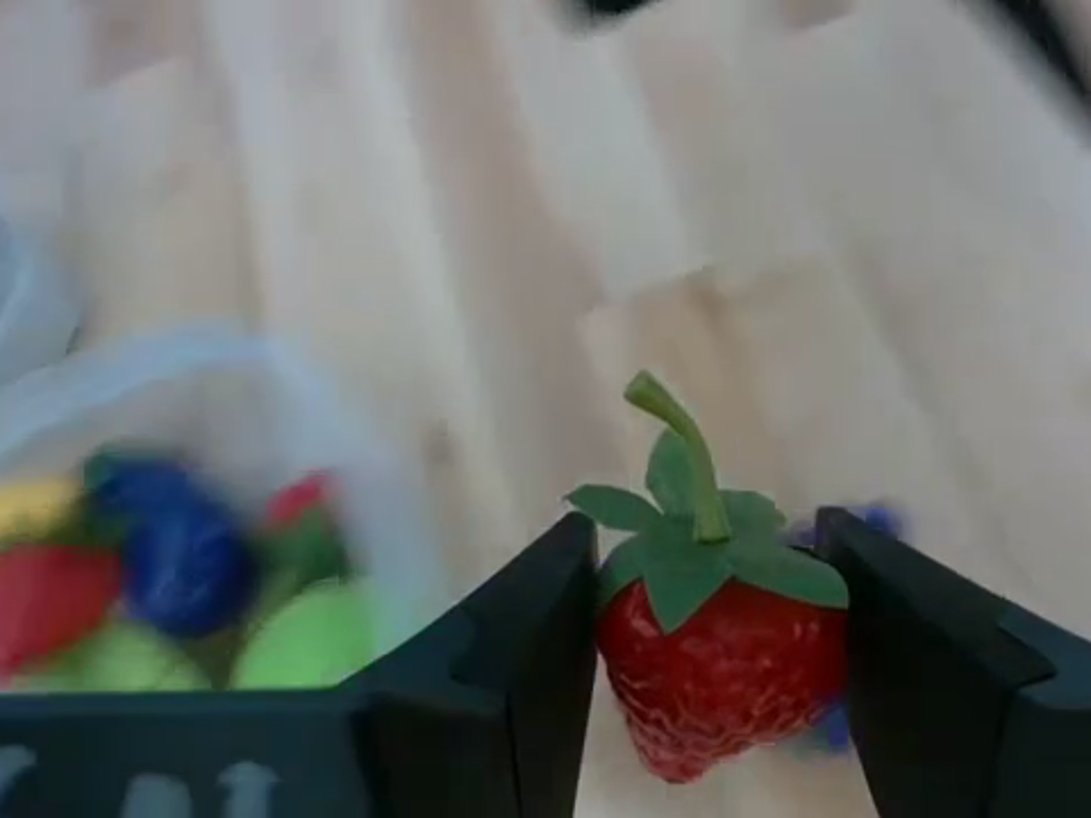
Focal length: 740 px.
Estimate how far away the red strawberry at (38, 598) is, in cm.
18.7
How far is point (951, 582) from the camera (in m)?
0.079
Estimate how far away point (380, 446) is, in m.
0.243
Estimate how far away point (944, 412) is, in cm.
21.8
